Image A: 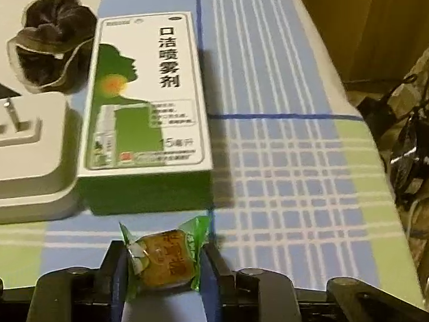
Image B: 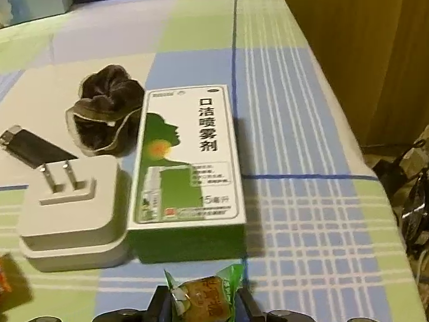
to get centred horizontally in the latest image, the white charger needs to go right.
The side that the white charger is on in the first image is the left.
